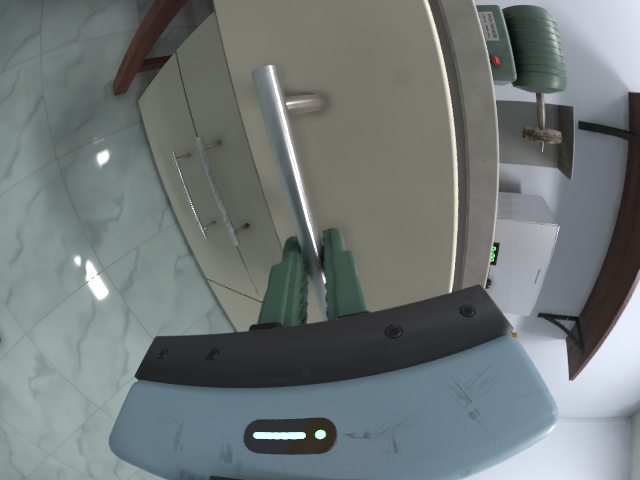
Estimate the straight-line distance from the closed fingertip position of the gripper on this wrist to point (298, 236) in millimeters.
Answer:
29

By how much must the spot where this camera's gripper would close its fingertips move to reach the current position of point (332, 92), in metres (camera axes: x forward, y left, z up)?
(-0.035, -0.010, 0.085)

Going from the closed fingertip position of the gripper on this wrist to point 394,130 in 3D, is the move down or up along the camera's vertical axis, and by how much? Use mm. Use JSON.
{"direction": "up", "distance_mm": 59}

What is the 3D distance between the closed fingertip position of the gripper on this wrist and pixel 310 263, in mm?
23

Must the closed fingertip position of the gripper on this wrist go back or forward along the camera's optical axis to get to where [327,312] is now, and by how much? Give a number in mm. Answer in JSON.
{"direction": "back", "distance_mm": 66}

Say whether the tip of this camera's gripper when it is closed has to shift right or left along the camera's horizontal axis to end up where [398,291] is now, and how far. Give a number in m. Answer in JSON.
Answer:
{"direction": "right", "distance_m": 0.058}

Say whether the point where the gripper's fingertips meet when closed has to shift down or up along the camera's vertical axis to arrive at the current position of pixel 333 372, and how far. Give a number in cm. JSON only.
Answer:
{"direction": "down", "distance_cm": 2.6}

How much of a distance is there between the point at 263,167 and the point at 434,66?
0.440ft

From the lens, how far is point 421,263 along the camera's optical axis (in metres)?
0.143

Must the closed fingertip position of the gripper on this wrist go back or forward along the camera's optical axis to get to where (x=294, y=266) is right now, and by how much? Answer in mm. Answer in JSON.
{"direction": "back", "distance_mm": 34}

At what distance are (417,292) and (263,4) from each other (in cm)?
21.8

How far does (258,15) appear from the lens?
0.354 ft

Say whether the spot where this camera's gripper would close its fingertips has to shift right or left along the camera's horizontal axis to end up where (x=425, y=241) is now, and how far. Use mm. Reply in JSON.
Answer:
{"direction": "right", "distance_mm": 64}

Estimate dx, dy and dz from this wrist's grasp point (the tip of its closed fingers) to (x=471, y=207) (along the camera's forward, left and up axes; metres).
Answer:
(0.037, -0.138, 0.033)

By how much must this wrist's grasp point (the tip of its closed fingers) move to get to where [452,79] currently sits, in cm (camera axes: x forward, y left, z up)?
(2.4, -13.0, 15.8)

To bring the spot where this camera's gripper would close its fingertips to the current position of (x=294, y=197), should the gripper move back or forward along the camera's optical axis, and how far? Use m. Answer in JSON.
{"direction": "back", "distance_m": 0.039}

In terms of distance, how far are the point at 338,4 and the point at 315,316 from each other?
0.838 feet

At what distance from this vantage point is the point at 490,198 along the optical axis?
175 mm

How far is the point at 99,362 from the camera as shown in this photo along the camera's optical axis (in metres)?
0.524

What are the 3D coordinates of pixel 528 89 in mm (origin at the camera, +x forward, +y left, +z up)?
(244, -342, 247)
